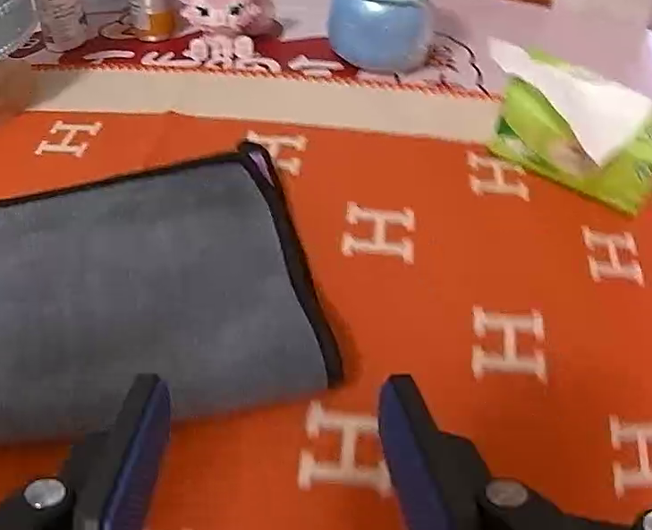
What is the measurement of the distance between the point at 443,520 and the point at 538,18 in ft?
2.260

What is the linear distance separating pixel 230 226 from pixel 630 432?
277mm

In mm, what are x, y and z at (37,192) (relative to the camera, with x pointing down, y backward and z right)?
(-54, -371, -218)

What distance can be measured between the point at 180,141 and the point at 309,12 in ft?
0.849

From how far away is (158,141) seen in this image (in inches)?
16.13

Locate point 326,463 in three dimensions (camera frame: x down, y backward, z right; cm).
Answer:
(9.9, -26.3, 0.1)

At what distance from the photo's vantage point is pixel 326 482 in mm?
256

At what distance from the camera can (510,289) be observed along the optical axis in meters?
0.337

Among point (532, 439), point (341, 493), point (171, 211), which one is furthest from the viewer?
point (171, 211)

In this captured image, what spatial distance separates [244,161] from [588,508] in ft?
0.995

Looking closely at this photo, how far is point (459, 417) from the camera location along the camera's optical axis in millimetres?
281

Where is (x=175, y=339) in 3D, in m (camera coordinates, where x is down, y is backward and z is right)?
(0.040, -0.282, -0.079)

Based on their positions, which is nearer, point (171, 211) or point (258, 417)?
point (258, 417)

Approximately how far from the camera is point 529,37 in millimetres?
568

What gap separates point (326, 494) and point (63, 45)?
0.509m

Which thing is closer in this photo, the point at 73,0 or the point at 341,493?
the point at 341,493

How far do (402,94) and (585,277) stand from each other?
0.744ft

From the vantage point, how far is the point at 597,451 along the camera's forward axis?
0.269 meters

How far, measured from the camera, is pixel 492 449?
0.270 metres

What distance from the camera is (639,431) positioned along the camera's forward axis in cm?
27.6

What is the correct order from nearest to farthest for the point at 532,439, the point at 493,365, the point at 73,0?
the point at 532,439 < the point at 493,365 < the point at 73,0

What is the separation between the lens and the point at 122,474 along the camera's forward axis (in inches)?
3.19

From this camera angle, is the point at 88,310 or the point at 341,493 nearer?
the point at 341,493
